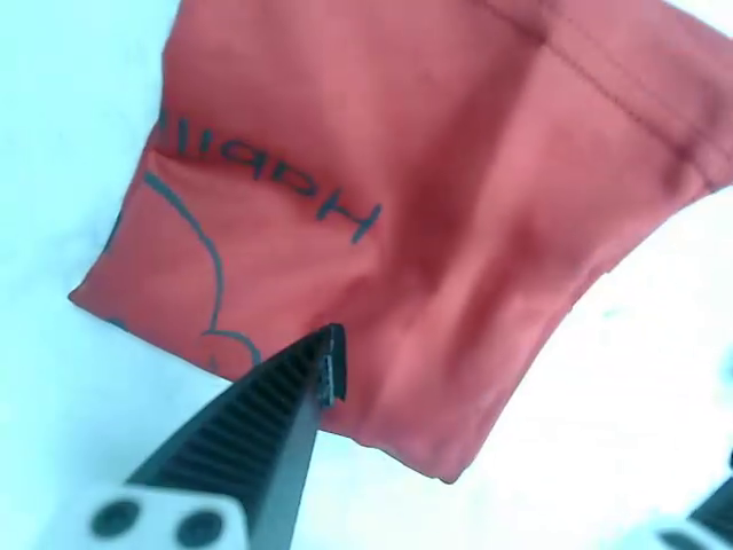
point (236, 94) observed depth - 160 millimeters
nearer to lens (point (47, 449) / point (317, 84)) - Point (317, 84)
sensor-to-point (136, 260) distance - 183 millimeters
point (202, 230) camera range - 174 millimeters
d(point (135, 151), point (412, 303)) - 106 millimeters
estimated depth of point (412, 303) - 181 millimeters
